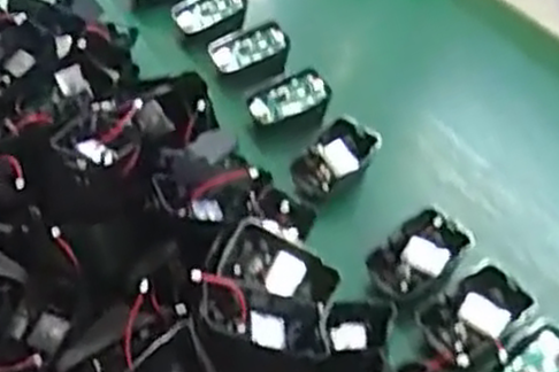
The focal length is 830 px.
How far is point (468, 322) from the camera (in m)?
0.519
